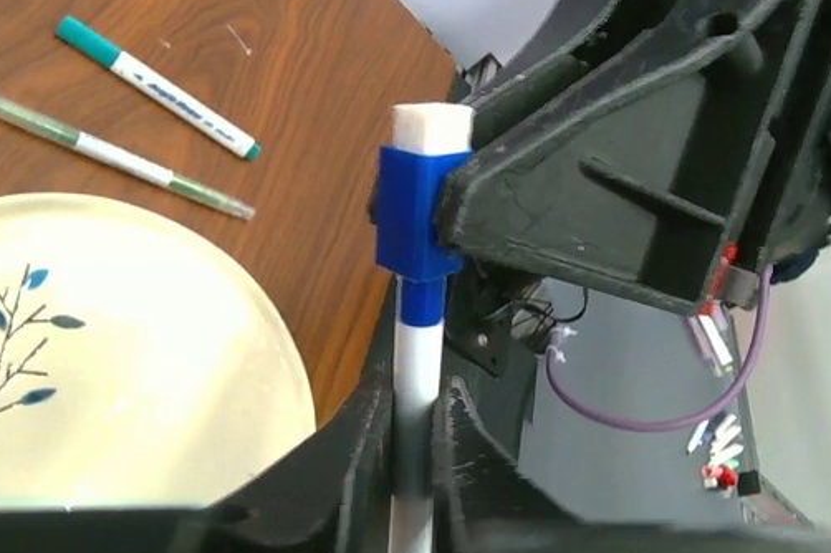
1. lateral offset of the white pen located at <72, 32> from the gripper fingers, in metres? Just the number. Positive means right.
-0.190
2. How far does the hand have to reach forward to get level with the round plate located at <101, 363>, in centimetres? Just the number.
8.2
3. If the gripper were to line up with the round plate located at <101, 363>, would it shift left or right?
left
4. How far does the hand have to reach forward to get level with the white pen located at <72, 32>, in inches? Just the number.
9.6
